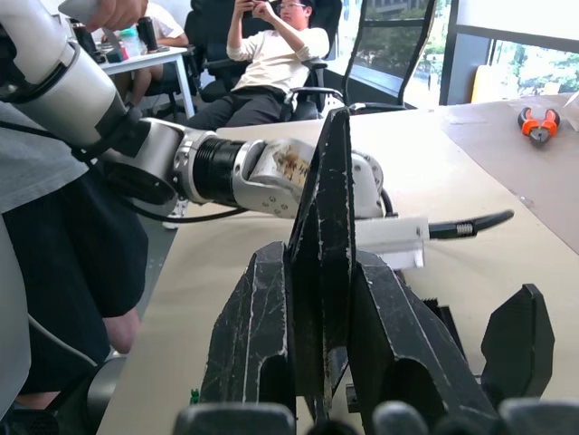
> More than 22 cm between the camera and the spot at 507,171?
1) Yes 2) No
1)
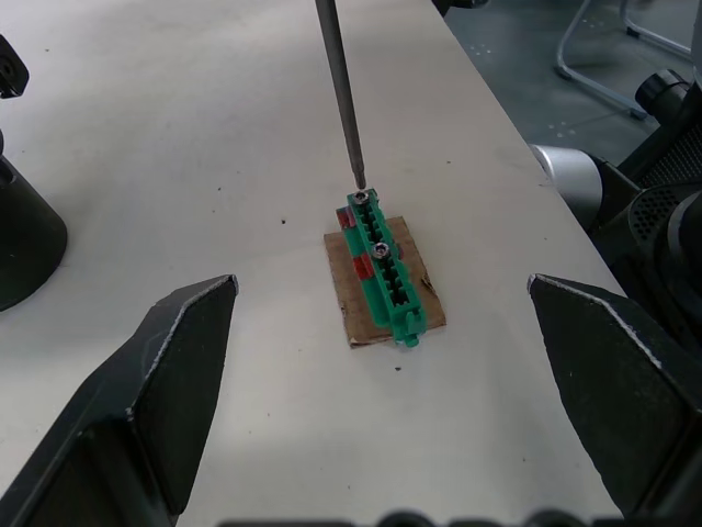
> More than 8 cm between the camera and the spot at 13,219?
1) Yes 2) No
1)
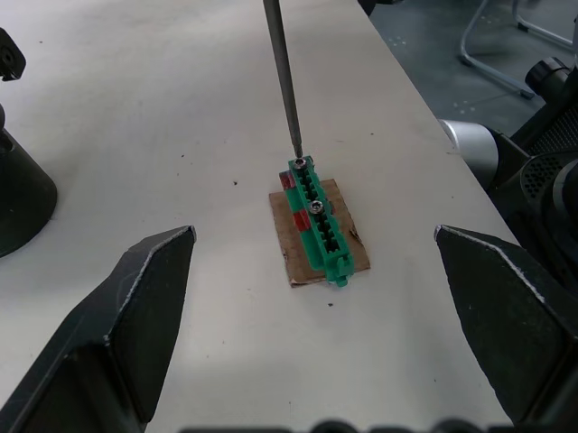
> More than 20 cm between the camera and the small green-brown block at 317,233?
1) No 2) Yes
1)
